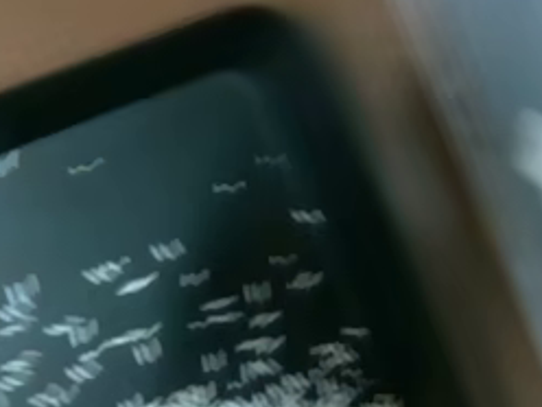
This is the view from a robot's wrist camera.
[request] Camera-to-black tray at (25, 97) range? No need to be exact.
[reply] That's 9 in.
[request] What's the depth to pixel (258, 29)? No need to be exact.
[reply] 10 in.
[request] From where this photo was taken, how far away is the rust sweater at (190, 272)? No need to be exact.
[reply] I can't find the rust sweater in this picture.
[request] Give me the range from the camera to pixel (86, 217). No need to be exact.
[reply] Roughly 9 in.
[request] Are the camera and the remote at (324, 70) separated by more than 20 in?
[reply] I can't find the remote in this picture.
